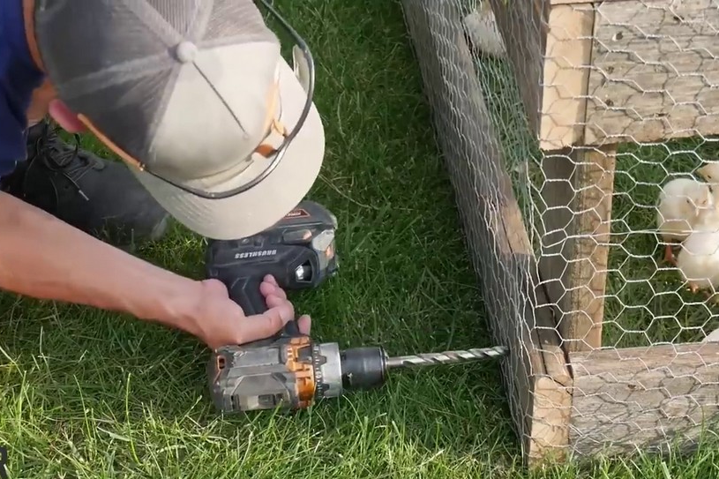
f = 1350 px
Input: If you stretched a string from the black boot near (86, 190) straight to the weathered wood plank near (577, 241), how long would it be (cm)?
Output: 66.3 centimeters.
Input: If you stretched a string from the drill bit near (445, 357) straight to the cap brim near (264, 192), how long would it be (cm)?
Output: 30.6 centimeters.
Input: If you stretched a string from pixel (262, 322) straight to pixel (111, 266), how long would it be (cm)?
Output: 16.6 centimeters.
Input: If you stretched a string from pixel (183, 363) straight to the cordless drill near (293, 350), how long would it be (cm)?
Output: 16.8 centimeters.
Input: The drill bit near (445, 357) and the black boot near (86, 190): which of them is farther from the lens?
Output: The black boot.
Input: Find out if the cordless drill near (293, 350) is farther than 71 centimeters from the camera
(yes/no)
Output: Yes.
